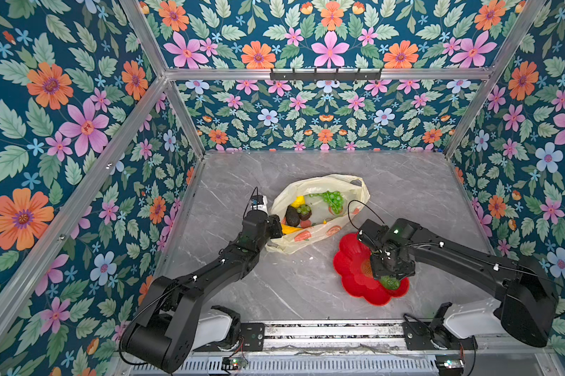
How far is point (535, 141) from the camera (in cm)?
79.7
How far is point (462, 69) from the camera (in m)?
0.95
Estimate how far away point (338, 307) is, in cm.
81.4
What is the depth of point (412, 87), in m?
1.02
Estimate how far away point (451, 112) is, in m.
1.10
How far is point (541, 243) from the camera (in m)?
0.78
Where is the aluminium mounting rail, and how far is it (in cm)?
(283, 349), 73.7 cm
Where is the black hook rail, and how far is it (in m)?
(316, 76), 0.939 m
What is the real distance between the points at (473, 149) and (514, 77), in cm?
31.1
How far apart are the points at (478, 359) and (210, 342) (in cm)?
75.6
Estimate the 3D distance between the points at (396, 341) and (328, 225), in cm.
38.7
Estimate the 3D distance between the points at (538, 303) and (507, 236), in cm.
59.0
